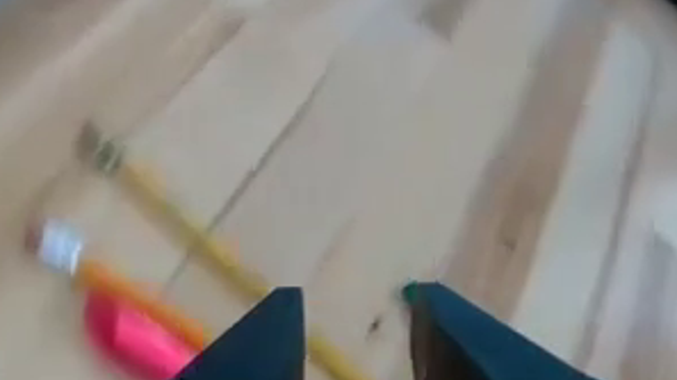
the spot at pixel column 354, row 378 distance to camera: 28.2 cm
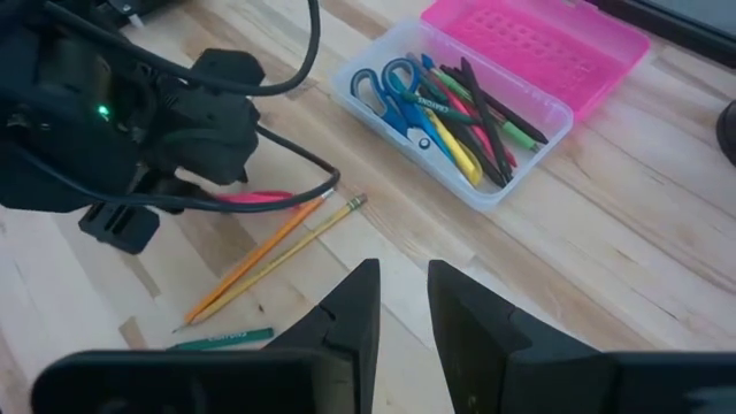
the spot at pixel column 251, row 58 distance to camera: 31.5 cm
